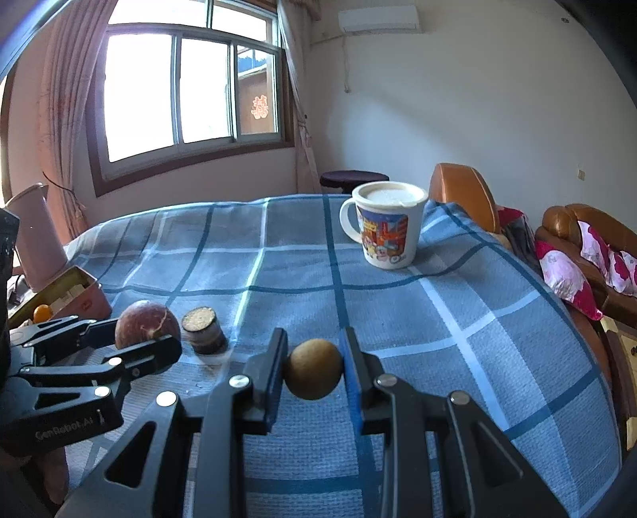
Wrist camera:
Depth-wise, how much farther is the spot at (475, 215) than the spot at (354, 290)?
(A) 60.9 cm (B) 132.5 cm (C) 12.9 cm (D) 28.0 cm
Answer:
(A) 60.9 cm
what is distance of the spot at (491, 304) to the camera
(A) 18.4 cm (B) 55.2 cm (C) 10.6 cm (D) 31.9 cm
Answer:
(A) 18.4 cm
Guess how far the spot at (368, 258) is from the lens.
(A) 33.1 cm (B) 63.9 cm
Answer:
(A) 33.1 cm
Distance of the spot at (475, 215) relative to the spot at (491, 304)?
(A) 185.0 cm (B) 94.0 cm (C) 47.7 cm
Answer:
(B) 94.0 cm
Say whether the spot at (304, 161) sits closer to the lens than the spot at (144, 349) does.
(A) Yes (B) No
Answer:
(B) No
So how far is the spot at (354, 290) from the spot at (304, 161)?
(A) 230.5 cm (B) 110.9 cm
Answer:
(A) 230.5 cm
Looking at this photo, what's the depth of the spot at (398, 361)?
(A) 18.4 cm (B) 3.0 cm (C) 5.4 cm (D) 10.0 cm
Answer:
(A) 18.4 cm
